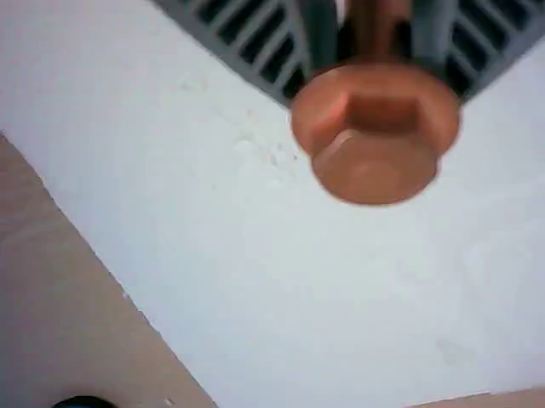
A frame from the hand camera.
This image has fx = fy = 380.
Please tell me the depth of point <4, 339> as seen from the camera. 18.1 cm.
